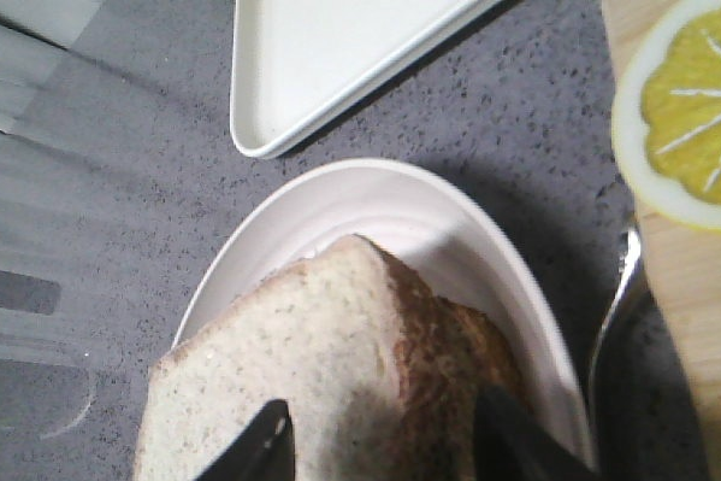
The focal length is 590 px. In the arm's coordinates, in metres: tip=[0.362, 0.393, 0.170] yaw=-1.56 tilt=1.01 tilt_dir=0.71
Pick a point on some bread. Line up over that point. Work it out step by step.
Bread: pixel (378, 364)
Going straight down, the gripper lands at: (399, 438)
Offset right in the picture ≈ -0.007 m
Offset up in the picture ≈ 0.016 m
Picture right, in the arm's axes = (cos(yaw), sin(yaw)) = (cos(-1.56), sin(-1.56)) = (0.011, -1.000)
Picture up, in the arm's axes = (-sin(yaw), cos(yaw)) = (1.000, 0.011)
Move = offset right · picture right + offset up · picture up = -0.007 · (0.011, -1.000) + 0.016 · (1.000, 0.011) = (0.016, 0.007) m
New position = tip + move = (0.362, 0.393) + (0.016, 0.007) = (0.378, 0.400) m
Distance to move = √(0.016² + 0.007²) = 0.017 m
Lined up before moving (within 0.02 m)? 0.017 < 0.02, so yes
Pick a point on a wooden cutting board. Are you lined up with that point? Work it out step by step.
Wooden cutting board: pixel (708, 276)
Going straight down, the gripper lands at: (399, 438)
Offset right in the picture ≈ 0.049 m
Offset up in the picture ≈ 0.029 m
Picture right, in the arm's axes = (cos(yaw), sin(yaw)) = (cos(-1.56), sin(-1.56)) = (0.011, -1.000)
Picture up, in the arm's axes = (-sin(yaw), cos(yaw)) = (1.000, 0.011)
Move = offset right · picture right + offset up · picture up = 0.049 · (0.011, -1.000) + 0.029 · (1.000, 0.011) = (0.030, -0.049) m
New position = tip + move = (0.362, 0.393) + (0.030, -0.049) = (0.392, 0.344) m
Distance to move = √(0.030² + (-0.049)²) = 0.057 m
Lined up (within 0.02 m)? 0.057 ≥ 0.02, so no
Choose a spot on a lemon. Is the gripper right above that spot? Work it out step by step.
Lemon: pixel (689, 105)
Going straight down, the gripper lands at: (399, 438)
Offset right in the picture ≈ 0.054 m
Offset up in the picture ≈ 0.066 m
Picture right, in the arm's axes = (cos(yaw), sin(yaw)) = (cos(-1.56), sin(-1.56)) = (0.011, -1.000)
Picture up, in the arm's axes = (-sin(yaw), cos(yaw)) = (1.000, 0.011)
Move = offset right · picture right + offset up · picture up = 0.054 · (0.011, -1.000) + 0.066 · (1.000, 0.011) = (0.067, -0.053) m
New position = tip + move = (0.362, 0.393) + (0.067, -0.053) = (0.429, 0.340) m
Distance to move = √(0.067² + (-0.053)²) = 0.085 m
Lined up (within 0.02 m)? 0.085 ≥ 0.02, so no
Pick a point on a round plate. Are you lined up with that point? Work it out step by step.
Round plate: pixel (397, 204)
Going straight down, the gripper lands at: (399, 438)
Offset right in the picture ≈ -0.032 m
Offset up in the picture ≈ 0.075 m
Picture right, in the arm's axes = (cos(yaw), sin(yaw)) = (cos(-1.56), sin(-1.56)) = (0.011, -1.000)
Picture up, in the arm's axes = (-sin(yaw), cos(yaw)) = (1.000, 0.011)
Move = offset right · picture right + offset up · picture up = -0.032 · (0.011, -1.000) + 0.075 · (1.000, 0.011) = (0.075, 0.033) m
New position = tip + move = (0.362, 0.393) + (0.075, 0.033) = (0.437, 0.426) m
Distance to move = √(0.075² + 0.033²) = 0.082 m
Lined up (within 0.02 m)? 0.082 ≥ 0.02, so no
